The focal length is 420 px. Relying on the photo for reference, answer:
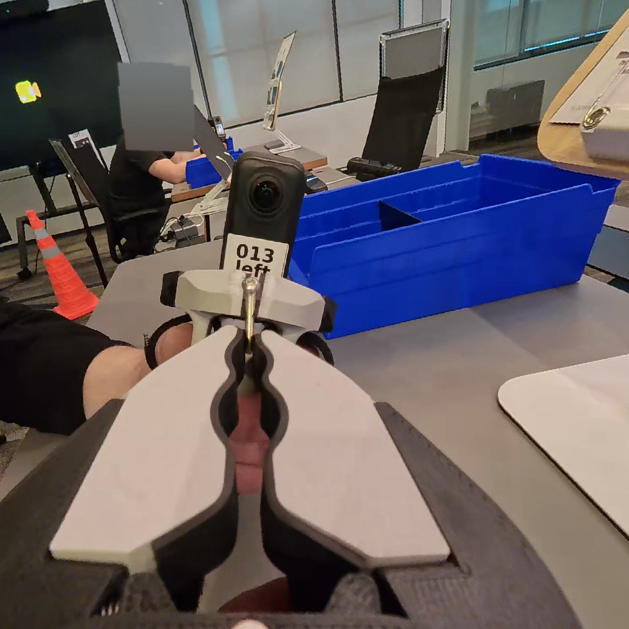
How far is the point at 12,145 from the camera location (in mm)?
3323

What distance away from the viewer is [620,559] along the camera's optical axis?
21.5 centimetres

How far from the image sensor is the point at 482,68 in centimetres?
525.8

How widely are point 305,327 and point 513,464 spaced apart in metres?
0.193

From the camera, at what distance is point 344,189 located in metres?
0.573

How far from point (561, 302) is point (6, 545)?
0.483 m

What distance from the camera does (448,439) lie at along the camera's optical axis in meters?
0.295

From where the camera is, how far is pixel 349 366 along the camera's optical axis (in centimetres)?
38.6

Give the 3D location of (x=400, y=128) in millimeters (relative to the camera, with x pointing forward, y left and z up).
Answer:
(1445, -251, 574)

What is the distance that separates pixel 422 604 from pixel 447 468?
2.8cm

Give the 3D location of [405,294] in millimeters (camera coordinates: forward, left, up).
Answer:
(427, -83, 16)

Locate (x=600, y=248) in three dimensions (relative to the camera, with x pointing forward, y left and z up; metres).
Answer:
(0.544, -0.317, 0.069)

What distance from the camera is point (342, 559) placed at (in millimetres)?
63

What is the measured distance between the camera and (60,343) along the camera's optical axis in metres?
0.321

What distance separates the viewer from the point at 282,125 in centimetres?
505.7
